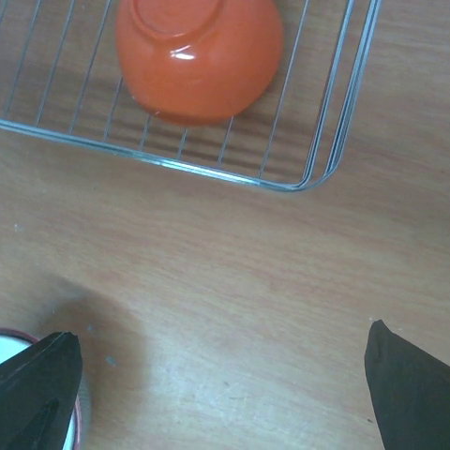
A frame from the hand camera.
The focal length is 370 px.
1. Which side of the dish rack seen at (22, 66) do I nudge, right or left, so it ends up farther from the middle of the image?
right
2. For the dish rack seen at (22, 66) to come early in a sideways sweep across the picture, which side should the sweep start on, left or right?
left
